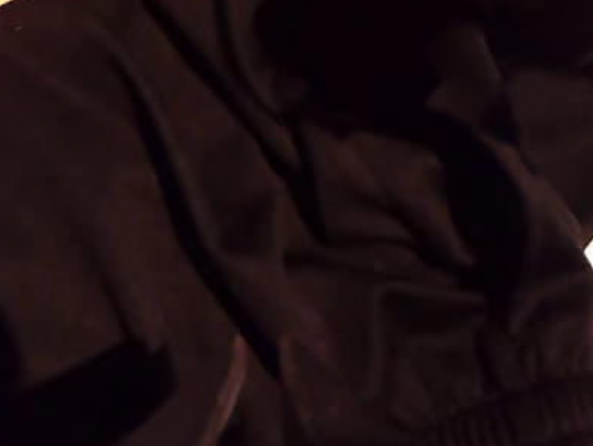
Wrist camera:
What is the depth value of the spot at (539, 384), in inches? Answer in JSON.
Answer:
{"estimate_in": 8.6}
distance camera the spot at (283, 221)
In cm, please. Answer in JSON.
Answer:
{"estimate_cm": 21.9}
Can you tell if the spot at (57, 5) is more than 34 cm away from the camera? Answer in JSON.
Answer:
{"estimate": false}
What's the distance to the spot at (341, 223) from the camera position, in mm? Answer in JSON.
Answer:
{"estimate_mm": 221}
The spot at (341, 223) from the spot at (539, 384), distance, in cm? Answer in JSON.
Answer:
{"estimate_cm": 7.8}
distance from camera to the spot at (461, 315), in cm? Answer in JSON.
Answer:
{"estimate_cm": 22.8}
